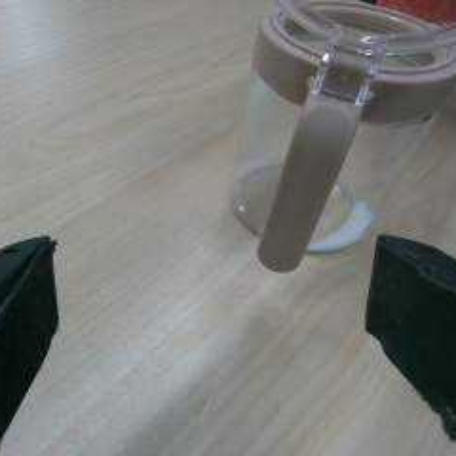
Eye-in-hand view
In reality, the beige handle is 1.6 centimetres wide.
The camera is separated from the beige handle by 12.7 centimetres.
